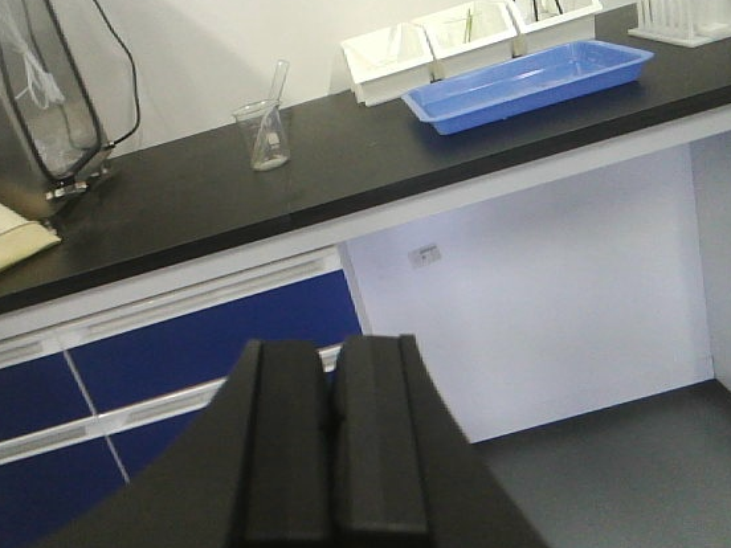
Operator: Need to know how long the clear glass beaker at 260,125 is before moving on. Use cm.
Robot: It comes to about 11.2 cm.
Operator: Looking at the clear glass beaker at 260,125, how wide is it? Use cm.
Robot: Something like 6.3 cm.
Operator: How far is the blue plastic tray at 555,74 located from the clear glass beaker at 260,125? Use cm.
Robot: Straight line: 49.2 cm.
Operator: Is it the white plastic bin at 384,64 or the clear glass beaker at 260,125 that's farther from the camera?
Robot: The white plastic bin sits farther back.
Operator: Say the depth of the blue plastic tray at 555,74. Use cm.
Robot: About 108.1 cm from the camera.
